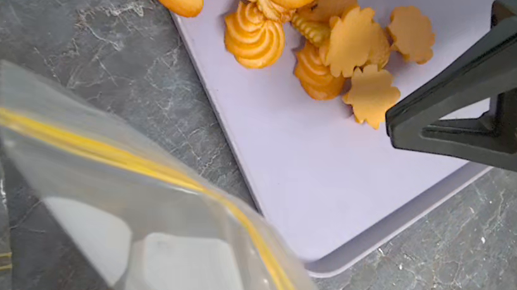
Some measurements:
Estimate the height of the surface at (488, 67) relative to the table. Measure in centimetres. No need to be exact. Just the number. 11
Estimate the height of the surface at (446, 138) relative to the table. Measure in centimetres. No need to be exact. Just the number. 9
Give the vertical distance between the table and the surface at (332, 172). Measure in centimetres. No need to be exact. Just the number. 0
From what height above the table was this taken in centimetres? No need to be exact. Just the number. 24
